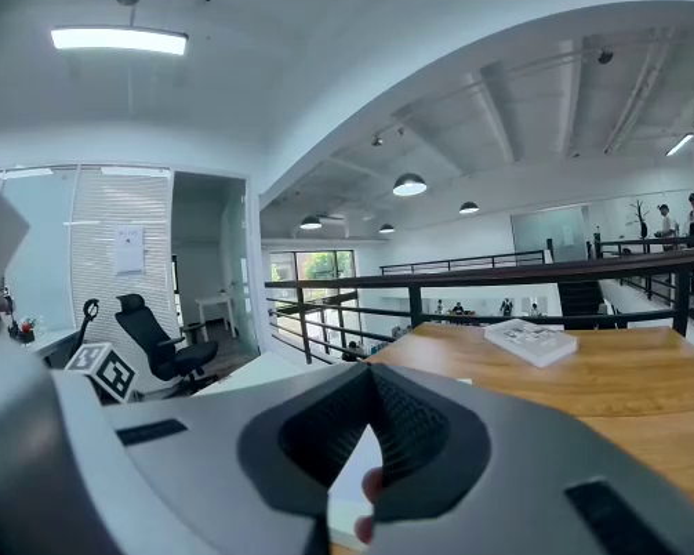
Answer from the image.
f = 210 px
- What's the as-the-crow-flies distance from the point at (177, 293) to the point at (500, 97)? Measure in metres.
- 7.722 m
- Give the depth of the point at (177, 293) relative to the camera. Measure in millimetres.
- 4191 mm
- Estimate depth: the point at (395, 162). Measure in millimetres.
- 4737 mm
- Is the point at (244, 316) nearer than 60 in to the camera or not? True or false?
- False
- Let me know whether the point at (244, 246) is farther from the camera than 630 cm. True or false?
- False
